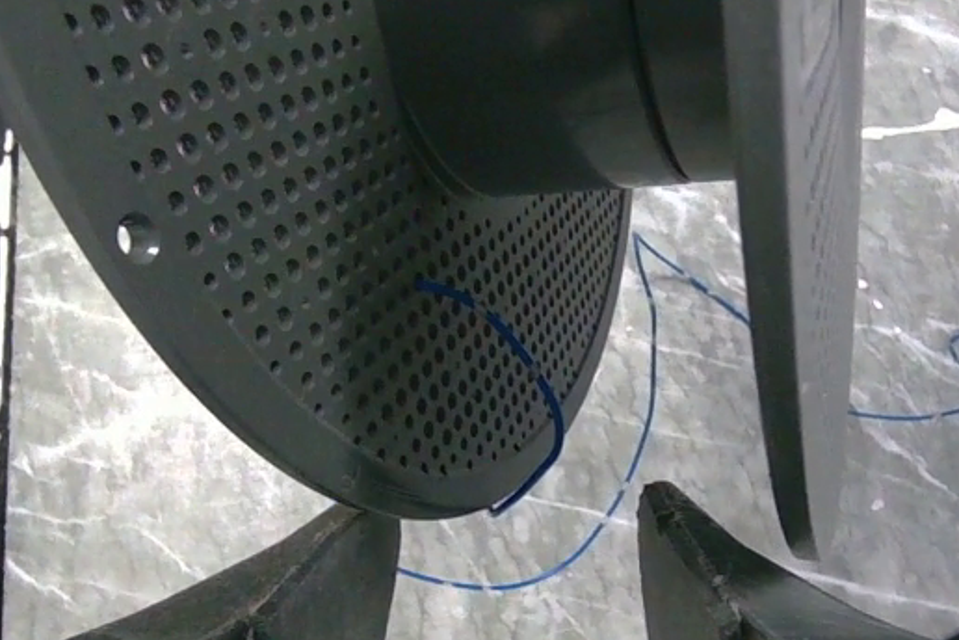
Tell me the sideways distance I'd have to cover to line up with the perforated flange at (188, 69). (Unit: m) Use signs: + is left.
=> +0.03
